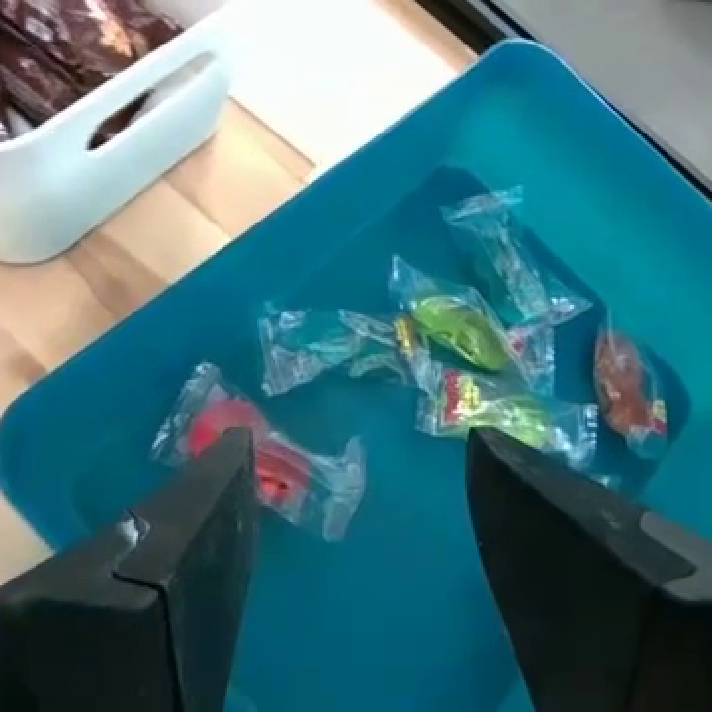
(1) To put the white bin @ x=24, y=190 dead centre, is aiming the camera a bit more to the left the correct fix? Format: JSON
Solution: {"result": "yes"}
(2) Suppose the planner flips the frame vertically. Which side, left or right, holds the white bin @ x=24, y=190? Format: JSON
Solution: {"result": "left"}
